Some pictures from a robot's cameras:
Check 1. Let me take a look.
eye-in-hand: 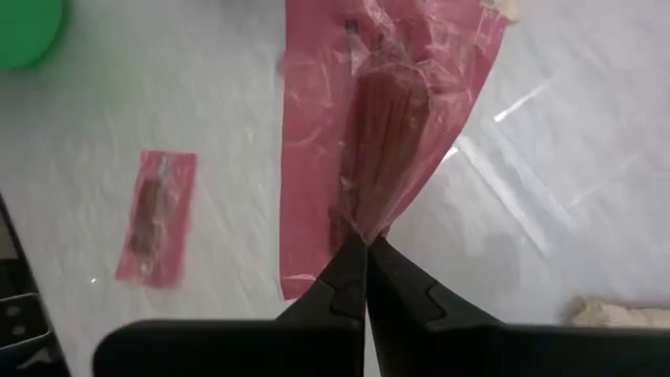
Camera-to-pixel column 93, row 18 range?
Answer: 332 millimeters
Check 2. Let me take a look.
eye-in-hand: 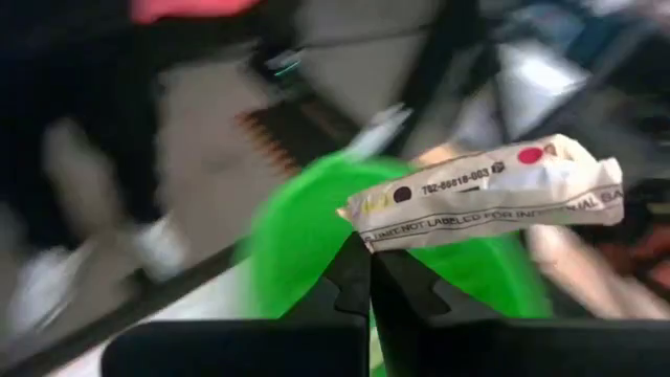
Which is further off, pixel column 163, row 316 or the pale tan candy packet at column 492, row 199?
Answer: Pixel column 163, row 316
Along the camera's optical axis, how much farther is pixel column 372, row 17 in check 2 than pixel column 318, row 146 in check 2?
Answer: 1243 millimeters
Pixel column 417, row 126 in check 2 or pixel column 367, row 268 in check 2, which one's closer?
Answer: Pixel column 367, row 268 in check 2
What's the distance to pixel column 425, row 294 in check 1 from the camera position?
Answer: 68 millimeters
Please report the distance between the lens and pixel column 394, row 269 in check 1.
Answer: 80 millimeters
